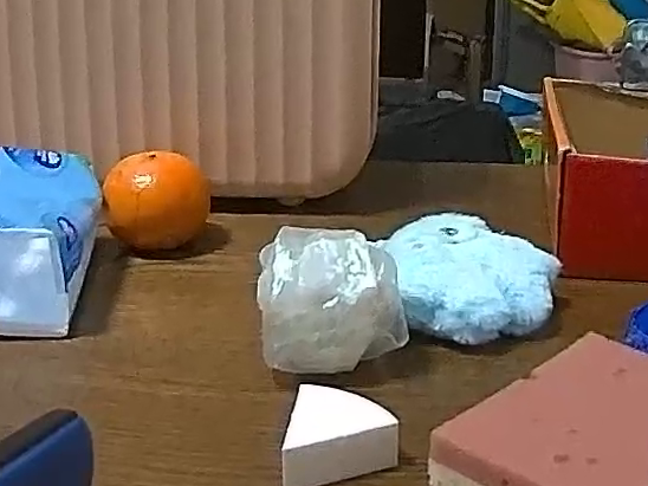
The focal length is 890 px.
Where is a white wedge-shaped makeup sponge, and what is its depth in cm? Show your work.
Pixel: (335, 440)
Edge pixels: (284, 438), (399, 438)
Span in the image = 399 - 284 = 115 px
True span ≈ 4.1 cm
Depth = focal length · true span / span in the image = 890 · 4.1 / 115 = 31.7 cm
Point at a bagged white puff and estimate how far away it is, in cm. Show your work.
Pixel: (329, 298)
Edge pixels: (258, 306), (399, 291)
Span in the image = √((399 - 258)² + (306 - 291)²) = 142 px
True span ≈ 5.7 cm
Depth = focal length · true span / span in the image = 890 · 5.7 / 142 = 35.7 cm
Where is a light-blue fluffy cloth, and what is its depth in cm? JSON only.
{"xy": [471, 280], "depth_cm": 39.8}
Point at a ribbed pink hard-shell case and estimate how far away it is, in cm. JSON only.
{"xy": [151, 14], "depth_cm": 52.4}
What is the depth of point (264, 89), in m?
0.540
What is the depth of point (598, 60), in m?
2.605
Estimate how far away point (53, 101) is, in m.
0.540
